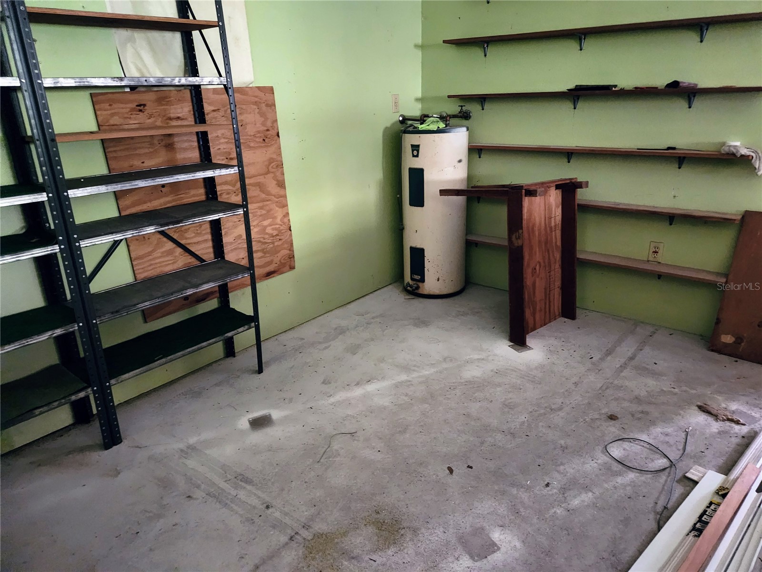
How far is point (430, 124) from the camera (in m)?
3.262
